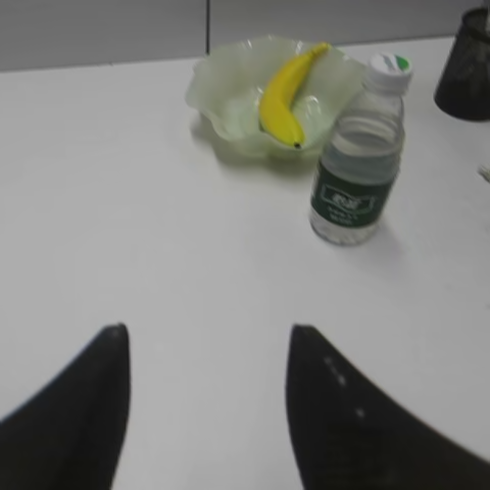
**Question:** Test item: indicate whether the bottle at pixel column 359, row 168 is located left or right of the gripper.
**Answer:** right

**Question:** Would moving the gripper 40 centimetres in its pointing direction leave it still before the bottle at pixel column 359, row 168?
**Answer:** no

